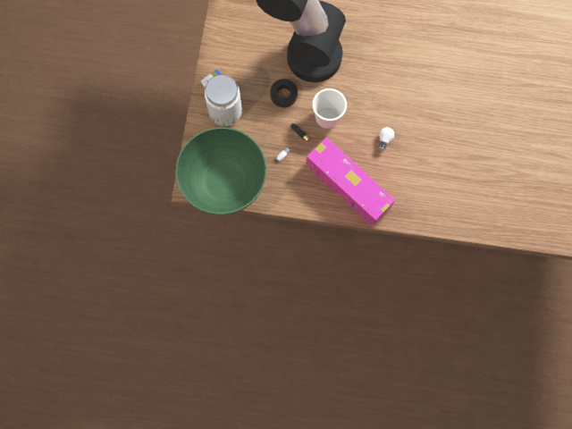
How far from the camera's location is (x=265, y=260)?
86.84 inches

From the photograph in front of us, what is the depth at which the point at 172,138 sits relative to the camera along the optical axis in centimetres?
229.8

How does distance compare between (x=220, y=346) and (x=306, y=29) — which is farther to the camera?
(x=220, y=346)

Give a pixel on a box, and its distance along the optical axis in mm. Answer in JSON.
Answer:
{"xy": [349, 181], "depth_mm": 1550}

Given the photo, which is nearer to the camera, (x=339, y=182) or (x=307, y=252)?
(x=339, y=182)

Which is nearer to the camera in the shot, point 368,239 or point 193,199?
point 193,199

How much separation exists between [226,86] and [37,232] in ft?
3.25

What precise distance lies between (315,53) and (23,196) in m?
1.16

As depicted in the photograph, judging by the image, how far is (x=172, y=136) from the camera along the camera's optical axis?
2300 mm

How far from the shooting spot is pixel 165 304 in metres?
2.17

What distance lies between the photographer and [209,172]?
1.61m

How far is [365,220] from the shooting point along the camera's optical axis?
158.6cm

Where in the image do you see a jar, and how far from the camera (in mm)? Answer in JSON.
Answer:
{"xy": [222, 100], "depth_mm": 1525}

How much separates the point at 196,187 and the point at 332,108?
361 millimetres

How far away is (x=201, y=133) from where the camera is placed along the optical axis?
1.55 meters

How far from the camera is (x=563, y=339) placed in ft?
7.08

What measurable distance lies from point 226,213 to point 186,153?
0.17 meters

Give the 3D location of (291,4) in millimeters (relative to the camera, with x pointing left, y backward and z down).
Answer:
(-11, -1392, -405)

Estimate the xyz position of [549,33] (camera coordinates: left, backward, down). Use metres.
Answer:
(-0.625, -1.711, -0.430)
